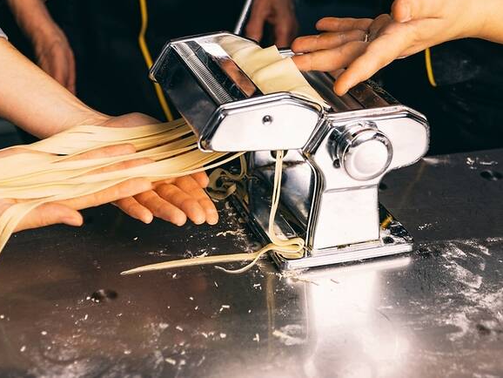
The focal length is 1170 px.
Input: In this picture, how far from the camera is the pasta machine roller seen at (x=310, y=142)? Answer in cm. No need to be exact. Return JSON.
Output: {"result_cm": 95}
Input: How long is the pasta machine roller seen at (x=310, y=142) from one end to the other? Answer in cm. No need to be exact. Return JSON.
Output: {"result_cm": 26}
